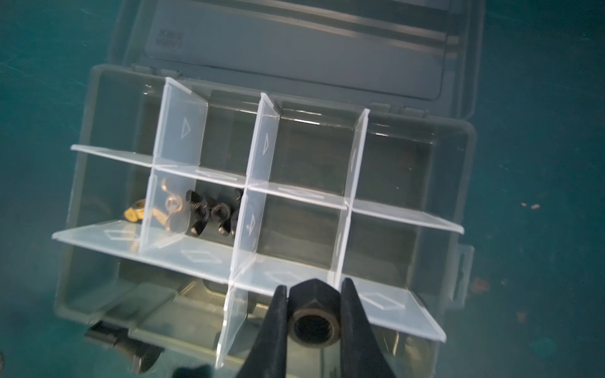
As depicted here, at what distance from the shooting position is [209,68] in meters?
0.205

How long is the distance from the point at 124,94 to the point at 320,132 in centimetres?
18.7

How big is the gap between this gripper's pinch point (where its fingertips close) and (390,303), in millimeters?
95

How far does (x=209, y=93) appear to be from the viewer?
0.183 meters

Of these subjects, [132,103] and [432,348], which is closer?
[432,348]

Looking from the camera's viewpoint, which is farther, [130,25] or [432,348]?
[130,25]

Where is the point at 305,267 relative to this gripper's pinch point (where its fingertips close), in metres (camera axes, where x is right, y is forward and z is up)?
(-0.001, 0.099, -0.021)

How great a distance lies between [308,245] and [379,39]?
0.609 ft

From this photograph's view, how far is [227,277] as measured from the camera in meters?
0.150

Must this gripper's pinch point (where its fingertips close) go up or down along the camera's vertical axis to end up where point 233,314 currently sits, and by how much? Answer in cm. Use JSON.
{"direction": "down", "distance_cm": 4.6}

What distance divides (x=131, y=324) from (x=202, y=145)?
0.495ft

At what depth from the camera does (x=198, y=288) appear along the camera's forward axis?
21.2 cm

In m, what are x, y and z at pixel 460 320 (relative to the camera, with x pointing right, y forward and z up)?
(0.140, 0.185, -0.112)

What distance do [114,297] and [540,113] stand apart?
1.325ft

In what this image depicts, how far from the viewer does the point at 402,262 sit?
189 mm

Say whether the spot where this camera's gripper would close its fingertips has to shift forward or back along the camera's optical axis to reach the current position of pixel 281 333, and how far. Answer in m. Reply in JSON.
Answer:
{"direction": "back", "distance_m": 0.026}

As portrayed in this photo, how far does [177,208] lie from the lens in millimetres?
190

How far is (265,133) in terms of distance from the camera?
6.62 inches

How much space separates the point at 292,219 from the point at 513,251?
0.628 ft

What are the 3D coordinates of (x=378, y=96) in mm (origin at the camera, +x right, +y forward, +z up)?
(70, 190, 73)

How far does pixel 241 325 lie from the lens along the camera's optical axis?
0.193 m

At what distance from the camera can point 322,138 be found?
0.646 feet

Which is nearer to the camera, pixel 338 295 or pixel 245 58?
pixel 338 295

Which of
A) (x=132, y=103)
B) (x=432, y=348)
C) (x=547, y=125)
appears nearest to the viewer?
(x=432, y=348)

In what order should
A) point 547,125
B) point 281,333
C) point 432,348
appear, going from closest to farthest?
point 281,333
point 432,348
point 547,125

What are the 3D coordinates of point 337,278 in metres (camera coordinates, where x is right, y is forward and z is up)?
(0.024, 0.142, -0.059)

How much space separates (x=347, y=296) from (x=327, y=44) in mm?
195
